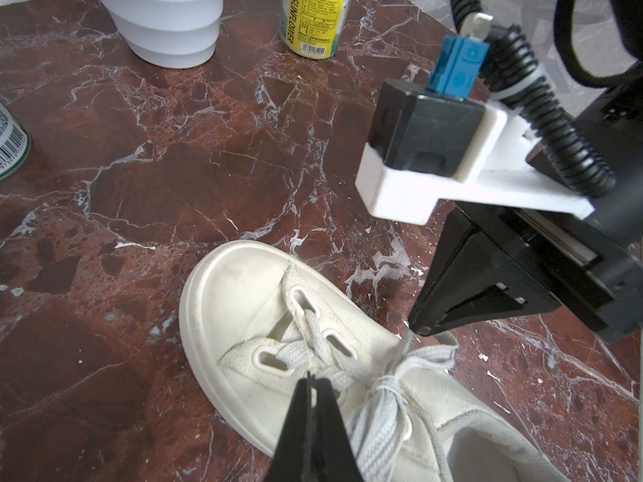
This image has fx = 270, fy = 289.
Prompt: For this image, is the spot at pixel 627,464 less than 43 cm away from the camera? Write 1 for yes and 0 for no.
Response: 1

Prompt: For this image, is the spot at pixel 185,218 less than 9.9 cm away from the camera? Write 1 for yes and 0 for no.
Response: 0

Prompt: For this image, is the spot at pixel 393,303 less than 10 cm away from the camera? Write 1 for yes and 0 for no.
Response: 0

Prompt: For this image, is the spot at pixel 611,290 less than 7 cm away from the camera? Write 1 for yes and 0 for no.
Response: 0

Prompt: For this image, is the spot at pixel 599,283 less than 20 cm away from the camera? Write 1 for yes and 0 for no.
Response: 1

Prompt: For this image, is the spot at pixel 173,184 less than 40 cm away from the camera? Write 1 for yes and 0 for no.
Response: 1

